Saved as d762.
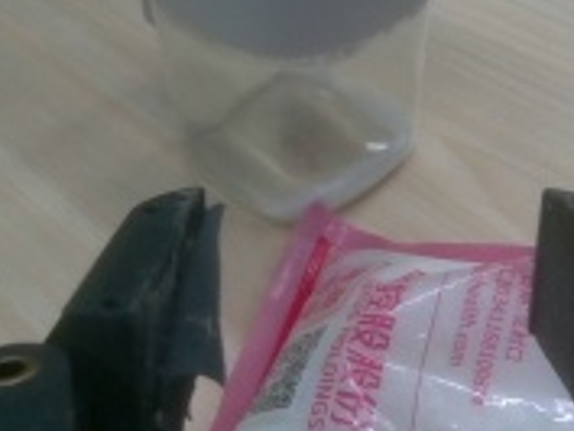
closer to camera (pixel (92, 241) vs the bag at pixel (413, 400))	the bag at pixel (413, 400)
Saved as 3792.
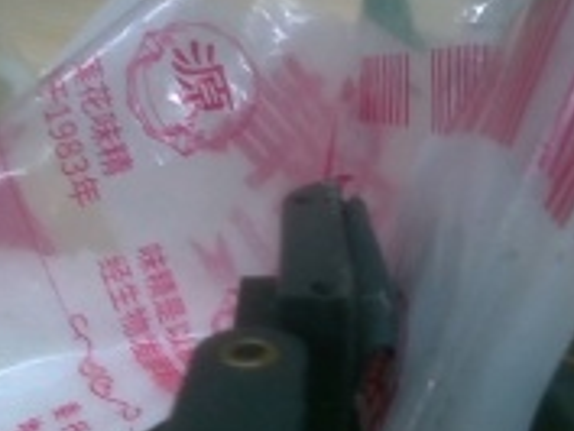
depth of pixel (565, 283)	6.7 cm
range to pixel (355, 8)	20.4 cm
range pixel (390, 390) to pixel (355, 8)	14.9 cm
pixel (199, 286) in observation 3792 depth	15.3 cm
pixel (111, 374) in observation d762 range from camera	7.1 cm
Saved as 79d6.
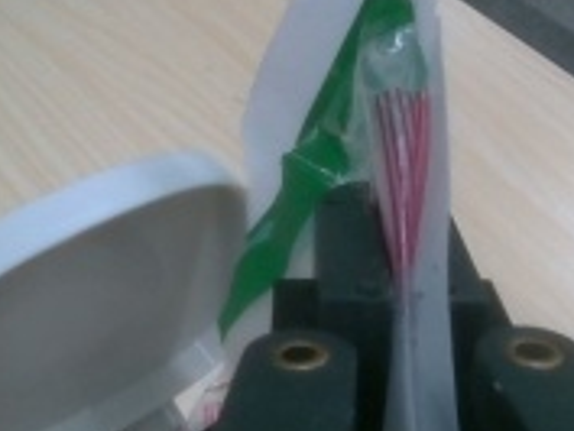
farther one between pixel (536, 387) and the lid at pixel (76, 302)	the lid at pixel (76, 302)
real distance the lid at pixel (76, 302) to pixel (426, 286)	8.2 cm
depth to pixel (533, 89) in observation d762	27.9 cm
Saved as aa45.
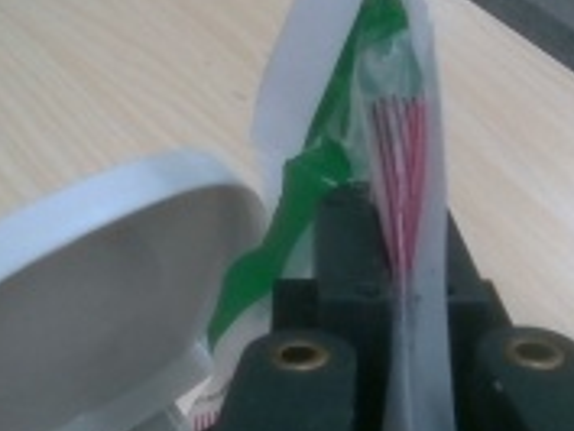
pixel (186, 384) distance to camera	17.9 cm
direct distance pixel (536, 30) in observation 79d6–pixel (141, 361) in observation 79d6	176.4 cm
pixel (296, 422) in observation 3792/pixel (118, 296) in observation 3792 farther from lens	pixel (118, 296) in observation 3792
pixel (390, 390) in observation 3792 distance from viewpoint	7.9 cm
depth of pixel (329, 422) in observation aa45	6.2 cm
